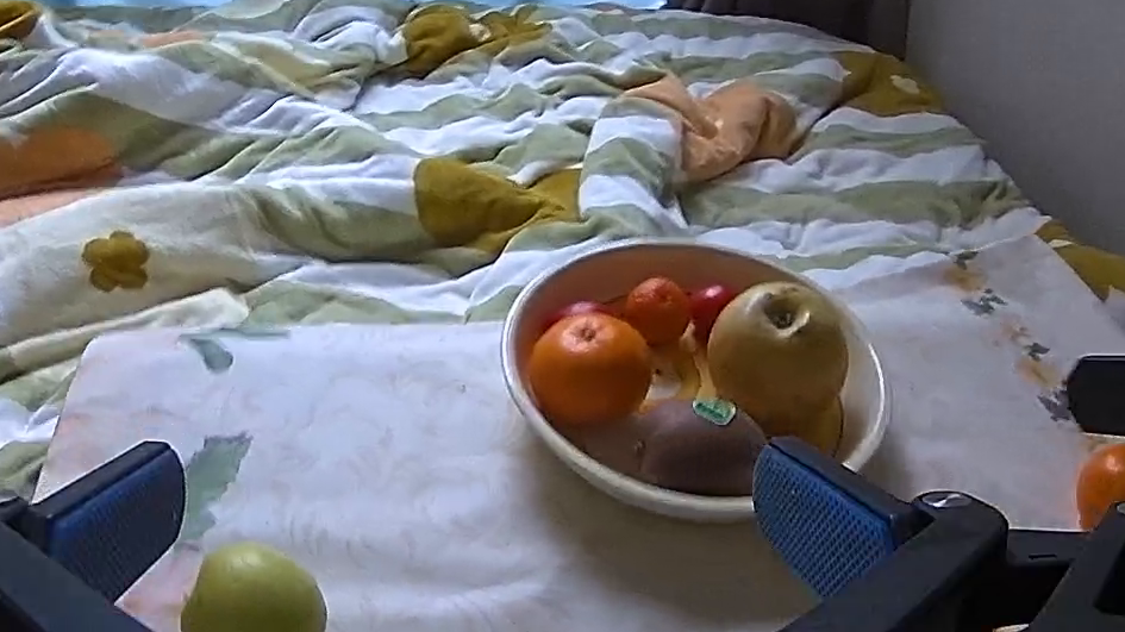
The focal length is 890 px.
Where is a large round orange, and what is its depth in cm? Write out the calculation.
Position in the image: (588, 369)
Endpoints: (527, 382), (649, 355)
Span in the image = sqrt((649 - 527)**2 + (382 - 355)**2) = 125 px
Physical span ~ 5.8 cm
Depth = focal length * physical span / span in the image = 890 * 5.8 / 125 = 41.3 cm
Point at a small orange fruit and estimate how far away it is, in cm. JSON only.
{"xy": [655, 305], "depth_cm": 45.5}
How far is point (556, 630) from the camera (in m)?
0.33
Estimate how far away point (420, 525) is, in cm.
37.5
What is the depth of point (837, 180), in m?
0.98
